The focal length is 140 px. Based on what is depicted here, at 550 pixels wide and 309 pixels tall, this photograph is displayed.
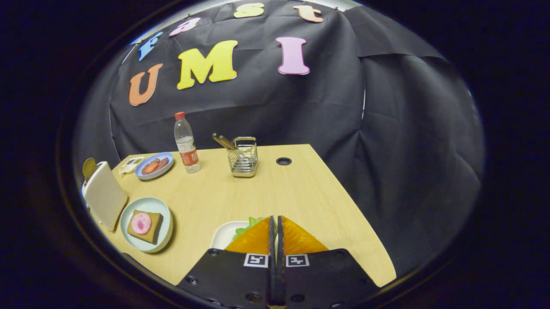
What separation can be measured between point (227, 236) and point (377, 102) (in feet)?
2.776

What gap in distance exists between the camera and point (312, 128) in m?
0.757

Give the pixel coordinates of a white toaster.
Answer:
(105, 197)

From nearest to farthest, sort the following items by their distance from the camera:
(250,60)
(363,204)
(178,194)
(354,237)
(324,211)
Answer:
(354,237), (324,211), (178,194), (250,60), (363,204)

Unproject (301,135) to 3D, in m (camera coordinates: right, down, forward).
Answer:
(0.126, -0.138, 0.771)

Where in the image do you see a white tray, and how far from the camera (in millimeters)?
(224, 235), 205 millimeters

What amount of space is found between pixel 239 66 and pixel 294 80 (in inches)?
12.03

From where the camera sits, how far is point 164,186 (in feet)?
1.133

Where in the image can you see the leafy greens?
(245, 226)

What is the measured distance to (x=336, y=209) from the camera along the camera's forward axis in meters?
0.266

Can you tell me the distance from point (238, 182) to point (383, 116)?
721 mm

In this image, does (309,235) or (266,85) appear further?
(266,85)

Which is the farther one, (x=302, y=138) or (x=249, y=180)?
(x=302, y=138)

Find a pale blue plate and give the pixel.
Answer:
(165, 214)

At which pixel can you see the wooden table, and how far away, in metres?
(300, 197), 0.317 metres

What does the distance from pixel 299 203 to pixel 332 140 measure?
60.6 cm

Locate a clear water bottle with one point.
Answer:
(186, 144)

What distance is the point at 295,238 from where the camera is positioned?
0.093 metres

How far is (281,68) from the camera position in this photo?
571 millimetres

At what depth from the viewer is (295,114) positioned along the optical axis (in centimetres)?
71.3

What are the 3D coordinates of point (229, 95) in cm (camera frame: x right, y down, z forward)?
(-25.7, -36.1, 61.3)

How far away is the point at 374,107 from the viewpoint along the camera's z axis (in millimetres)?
555

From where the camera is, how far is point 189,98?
573 millimetres
